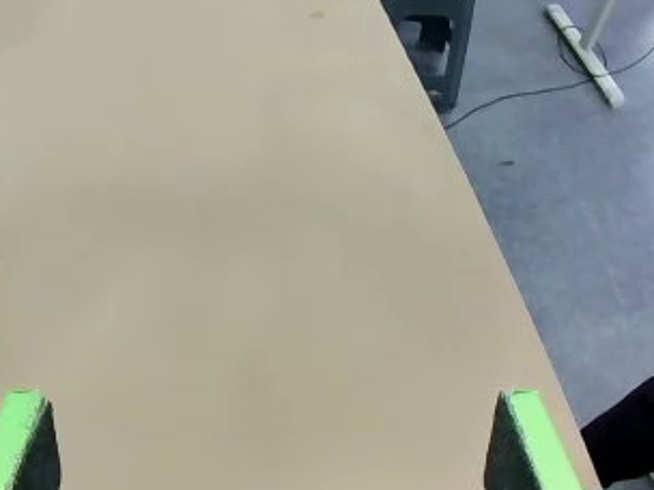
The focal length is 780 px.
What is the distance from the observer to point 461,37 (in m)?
2.08

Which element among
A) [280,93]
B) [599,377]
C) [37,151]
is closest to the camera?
[37,151]

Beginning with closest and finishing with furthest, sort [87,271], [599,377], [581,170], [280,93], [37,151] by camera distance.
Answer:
[87,271] → [37,151] → [280,93] → [599,377] → [581,170]

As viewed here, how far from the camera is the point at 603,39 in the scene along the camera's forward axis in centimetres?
262.9

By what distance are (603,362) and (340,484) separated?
4.447 feet

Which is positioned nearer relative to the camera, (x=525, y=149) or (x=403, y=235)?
(x=403, y=235)

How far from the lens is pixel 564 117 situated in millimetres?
2353

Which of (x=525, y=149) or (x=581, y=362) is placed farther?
(x=525, y=149)

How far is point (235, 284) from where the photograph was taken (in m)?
0.79

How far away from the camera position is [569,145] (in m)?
2.28

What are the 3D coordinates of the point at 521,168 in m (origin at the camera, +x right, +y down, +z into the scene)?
(0.561, -0.214, 2.192)

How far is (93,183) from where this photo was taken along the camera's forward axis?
836mm

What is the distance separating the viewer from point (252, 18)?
1038 millimetres

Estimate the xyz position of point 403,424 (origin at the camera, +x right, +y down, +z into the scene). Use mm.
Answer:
(74, 170, 729)

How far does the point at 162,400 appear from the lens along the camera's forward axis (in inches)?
27.75

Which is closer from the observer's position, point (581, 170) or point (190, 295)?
point (190, 295)

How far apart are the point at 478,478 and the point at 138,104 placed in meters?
0.58

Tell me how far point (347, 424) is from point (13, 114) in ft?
1.75

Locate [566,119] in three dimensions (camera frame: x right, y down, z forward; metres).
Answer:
(0.753, -0.384, 2.346)

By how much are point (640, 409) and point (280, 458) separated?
33.34 inches

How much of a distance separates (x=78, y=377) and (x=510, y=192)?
5.350 feet

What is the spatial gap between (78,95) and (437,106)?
4.830 feet

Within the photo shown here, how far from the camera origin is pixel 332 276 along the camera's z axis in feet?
2.67
